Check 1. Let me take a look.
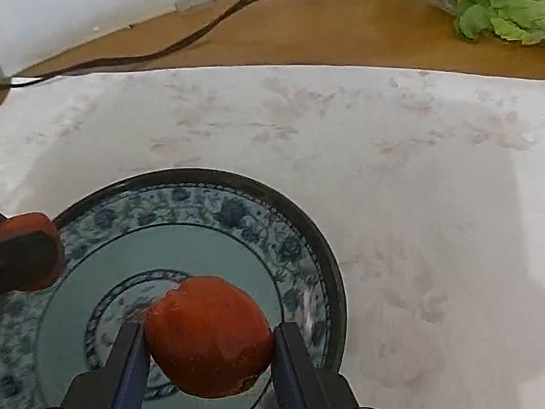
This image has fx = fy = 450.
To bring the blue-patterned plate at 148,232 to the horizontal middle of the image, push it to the right.
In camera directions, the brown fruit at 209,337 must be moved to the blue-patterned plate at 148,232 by 1.3 inches to the left, 0.9 inches up and 5.2 inches forward.
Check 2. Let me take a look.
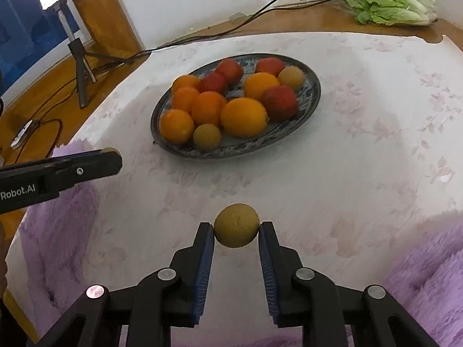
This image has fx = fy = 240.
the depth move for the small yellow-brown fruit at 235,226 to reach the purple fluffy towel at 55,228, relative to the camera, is farther
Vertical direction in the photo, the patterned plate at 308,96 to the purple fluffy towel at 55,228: down.
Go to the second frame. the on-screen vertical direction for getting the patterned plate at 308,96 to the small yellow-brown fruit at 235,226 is down
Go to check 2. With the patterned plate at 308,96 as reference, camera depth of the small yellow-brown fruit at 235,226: closer.
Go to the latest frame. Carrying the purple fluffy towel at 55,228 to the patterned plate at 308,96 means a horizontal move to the right in the frame.
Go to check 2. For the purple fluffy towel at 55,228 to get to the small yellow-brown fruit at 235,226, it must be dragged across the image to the right.
